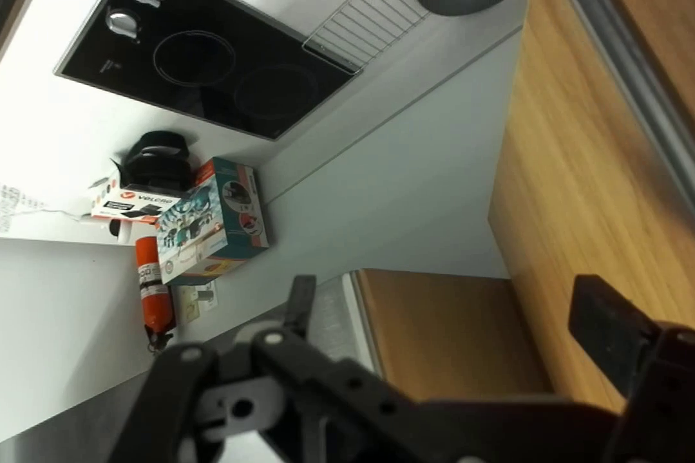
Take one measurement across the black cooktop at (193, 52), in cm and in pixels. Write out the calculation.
Physical size ≈ 49.4 cm
Opposite edges: (89, 21), (331, 94)
Size in the image = √((331 - 89)² + (94 - 21)²) = 253 px
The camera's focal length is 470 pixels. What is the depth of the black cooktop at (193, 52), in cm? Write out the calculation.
Depth = focal length × physical size / size in the image = 470 × 49.4 / 253 = 91.8 cm
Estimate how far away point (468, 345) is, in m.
0.376
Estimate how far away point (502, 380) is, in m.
0.395
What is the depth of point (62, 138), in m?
0.997
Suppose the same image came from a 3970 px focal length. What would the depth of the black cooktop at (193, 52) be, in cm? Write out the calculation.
Depth = focal length × physical size / size in the image = 3970 × 49.4 / 253 = 775.2 cm
